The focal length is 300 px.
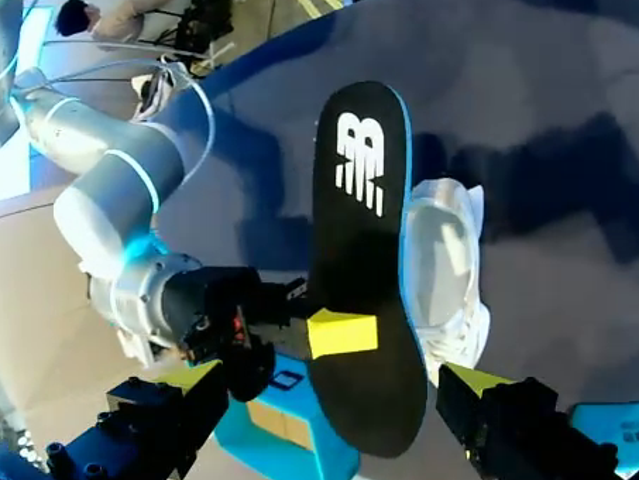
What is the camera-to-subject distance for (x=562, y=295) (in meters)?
0.289

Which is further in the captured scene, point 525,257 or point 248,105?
point 248,105

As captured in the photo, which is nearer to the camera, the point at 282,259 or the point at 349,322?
the point at 349,322

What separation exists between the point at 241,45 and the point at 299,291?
5.932ft

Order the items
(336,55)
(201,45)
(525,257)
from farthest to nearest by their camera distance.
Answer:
(201,45) > (336,55) > (525,257)

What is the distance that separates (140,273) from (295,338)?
0.182 meters

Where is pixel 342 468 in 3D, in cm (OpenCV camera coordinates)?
(4.1, 46.3, 47.8)

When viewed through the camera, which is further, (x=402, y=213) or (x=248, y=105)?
(x=248, y=105)

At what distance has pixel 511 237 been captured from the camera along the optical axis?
323mm

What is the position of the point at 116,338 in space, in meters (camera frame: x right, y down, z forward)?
(-1.700, 0.784, 1.963)

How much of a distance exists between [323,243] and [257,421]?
78.0 centimetres

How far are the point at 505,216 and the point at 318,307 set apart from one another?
11.06 inches

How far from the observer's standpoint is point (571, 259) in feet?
0.905

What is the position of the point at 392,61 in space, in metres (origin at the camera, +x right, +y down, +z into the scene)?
(0.102, -0.258, 0.365)

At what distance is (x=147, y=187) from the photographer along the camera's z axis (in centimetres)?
28.9

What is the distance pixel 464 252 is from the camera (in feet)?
0.950

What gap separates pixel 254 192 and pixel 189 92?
1.189 ft

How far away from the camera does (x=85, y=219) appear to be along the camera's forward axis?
0.762 ft

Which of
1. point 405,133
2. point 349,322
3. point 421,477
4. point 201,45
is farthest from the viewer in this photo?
point 201,45

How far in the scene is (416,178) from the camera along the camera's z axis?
38.4 centimetres

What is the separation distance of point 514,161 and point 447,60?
0.162 meters

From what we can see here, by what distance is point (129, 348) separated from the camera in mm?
1530

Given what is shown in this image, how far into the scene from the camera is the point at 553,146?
0.881 feet
